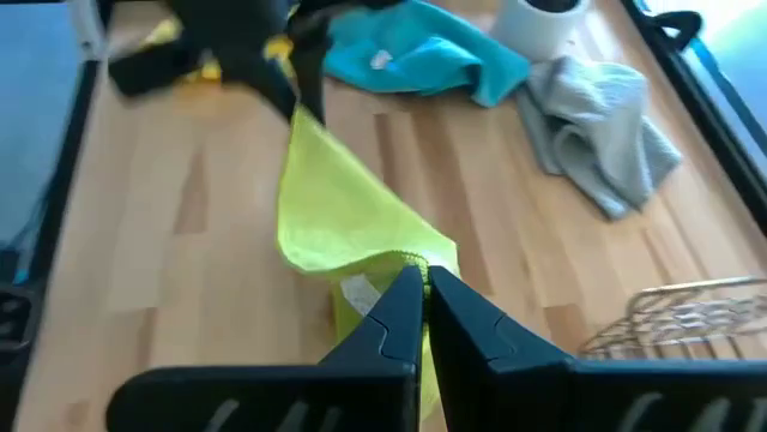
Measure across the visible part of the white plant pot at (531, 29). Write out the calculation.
Real size ~ 10.0 cm
Opposite edges: (490, 31), (571, 31)
Size in pixels = 571 - 490 = 81 px
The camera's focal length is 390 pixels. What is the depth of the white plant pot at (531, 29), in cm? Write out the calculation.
Distance from the camera = focal length * real size / size in pixels = 390 * 10.0 / 81 = 48.1 cm
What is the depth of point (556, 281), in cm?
38.4
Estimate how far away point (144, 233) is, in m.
0.373
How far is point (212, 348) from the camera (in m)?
0.332
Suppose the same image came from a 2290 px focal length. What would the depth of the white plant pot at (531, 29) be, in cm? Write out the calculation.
Distance from the camera = focal length * real size / size in pixels = 2290 * 10.0 / 81 = 282.7 cm
